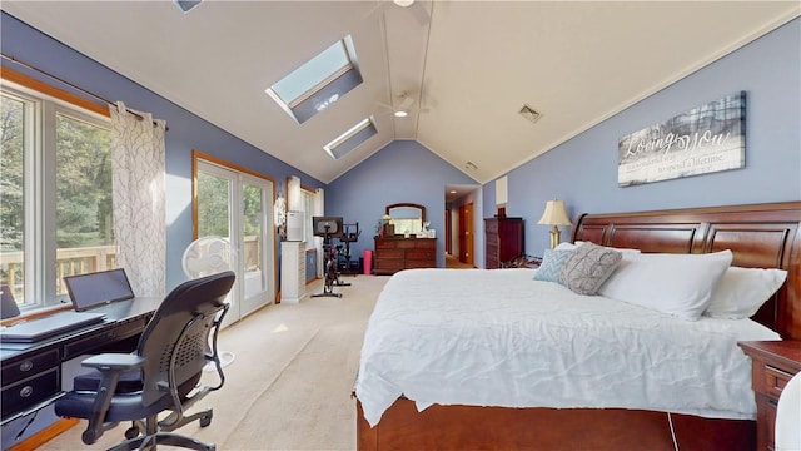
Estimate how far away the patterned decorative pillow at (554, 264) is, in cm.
266.9
